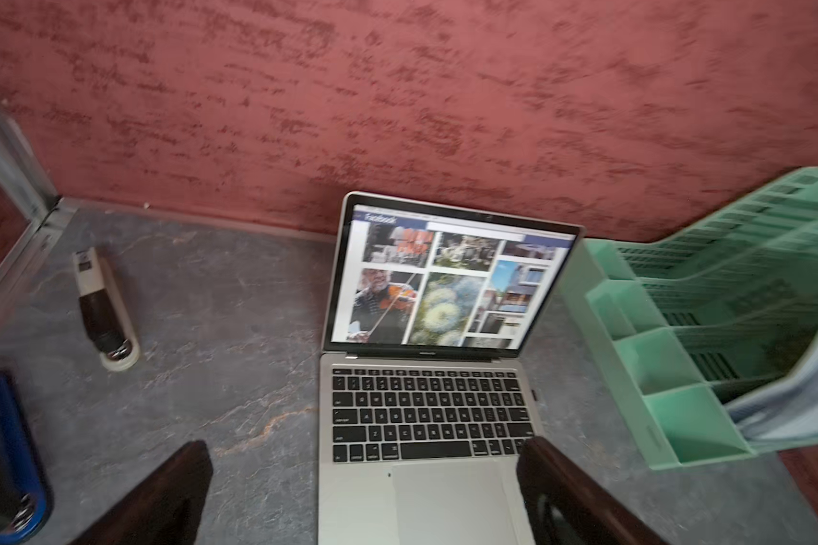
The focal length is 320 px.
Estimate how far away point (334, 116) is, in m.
0.414
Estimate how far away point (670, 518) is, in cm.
42.1
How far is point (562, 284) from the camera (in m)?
0.604
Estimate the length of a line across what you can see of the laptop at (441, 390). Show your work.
Actual size: about 30.7 cm
Opposite edges: (320, 373), (534, 404)
Size in pixels = sqrt((534 - 320)^2 + (404 - 373)^2) = 216 px
